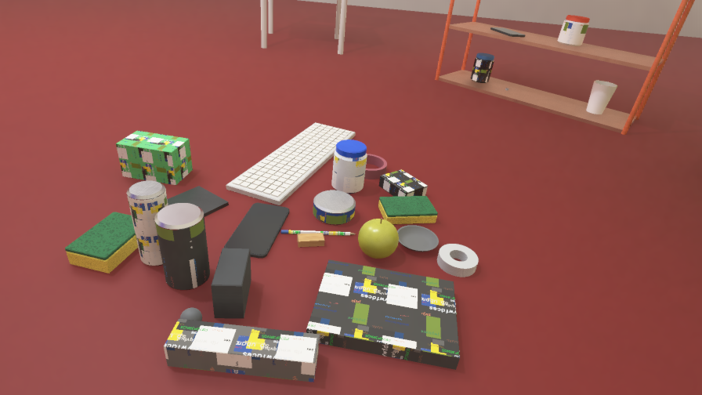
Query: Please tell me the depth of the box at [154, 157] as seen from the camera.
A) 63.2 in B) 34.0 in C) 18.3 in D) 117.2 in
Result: B
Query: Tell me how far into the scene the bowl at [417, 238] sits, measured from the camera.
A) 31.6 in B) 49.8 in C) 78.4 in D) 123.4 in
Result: A
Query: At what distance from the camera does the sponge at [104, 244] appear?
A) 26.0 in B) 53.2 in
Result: A
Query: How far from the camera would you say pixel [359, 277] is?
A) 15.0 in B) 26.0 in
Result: B
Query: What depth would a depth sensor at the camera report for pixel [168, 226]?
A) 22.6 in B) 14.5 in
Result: A
